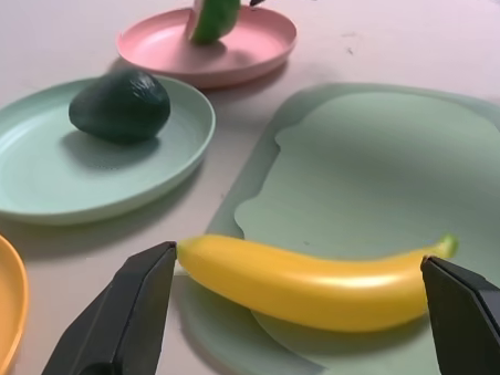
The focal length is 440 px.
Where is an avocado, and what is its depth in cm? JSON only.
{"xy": [124, 107], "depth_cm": 32.7}
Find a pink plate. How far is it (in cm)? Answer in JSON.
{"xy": [259, 43], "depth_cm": 48.4}
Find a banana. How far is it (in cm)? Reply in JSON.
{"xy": [341, 295], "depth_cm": 20.3}
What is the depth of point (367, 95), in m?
0.399
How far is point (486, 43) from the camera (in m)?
0.464
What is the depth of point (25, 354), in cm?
22.9
